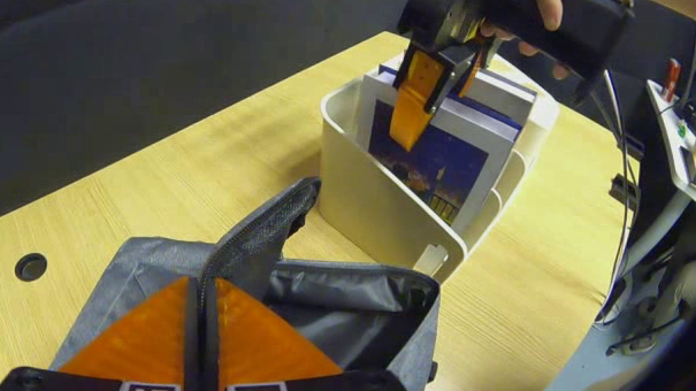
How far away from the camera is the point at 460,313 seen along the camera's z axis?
0.46 meters

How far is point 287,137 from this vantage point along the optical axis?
660 millimetres

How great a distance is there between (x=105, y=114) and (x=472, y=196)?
52.6 cm

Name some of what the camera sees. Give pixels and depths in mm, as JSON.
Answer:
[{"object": "shelf", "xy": [380, 193], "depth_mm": 414}]

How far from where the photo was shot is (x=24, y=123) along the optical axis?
0.35m

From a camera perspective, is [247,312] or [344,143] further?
[344,143]

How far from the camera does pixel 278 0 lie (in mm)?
584

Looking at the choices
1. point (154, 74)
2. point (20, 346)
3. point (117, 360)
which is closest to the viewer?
point (117, 360)

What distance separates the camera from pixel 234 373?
8.4cm

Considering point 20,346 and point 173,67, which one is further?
point 173,67

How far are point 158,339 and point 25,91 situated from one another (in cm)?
46.3

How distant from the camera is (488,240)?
0.55 metres

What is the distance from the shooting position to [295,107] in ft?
2.37

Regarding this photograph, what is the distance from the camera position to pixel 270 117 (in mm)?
692

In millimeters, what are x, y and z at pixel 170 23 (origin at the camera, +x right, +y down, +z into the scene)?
(-245, -288, 437)

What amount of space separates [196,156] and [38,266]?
0.34m

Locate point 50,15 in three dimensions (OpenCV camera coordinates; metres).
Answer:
(-0.332, -0.239, 0.272)

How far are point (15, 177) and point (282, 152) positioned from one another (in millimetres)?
459
